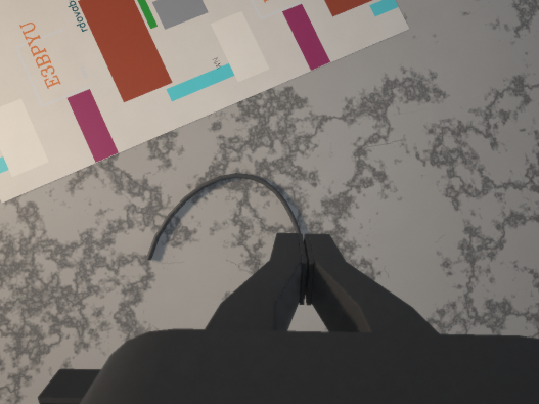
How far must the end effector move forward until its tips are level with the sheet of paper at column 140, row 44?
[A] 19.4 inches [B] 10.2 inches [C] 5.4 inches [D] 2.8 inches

C

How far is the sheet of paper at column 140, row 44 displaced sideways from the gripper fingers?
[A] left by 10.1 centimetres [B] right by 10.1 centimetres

A

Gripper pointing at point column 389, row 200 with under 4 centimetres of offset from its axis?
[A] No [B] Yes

A

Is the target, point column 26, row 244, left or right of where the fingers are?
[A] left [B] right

A

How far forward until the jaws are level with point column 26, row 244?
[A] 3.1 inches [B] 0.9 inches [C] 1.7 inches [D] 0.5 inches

A

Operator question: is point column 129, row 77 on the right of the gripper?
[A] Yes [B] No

B

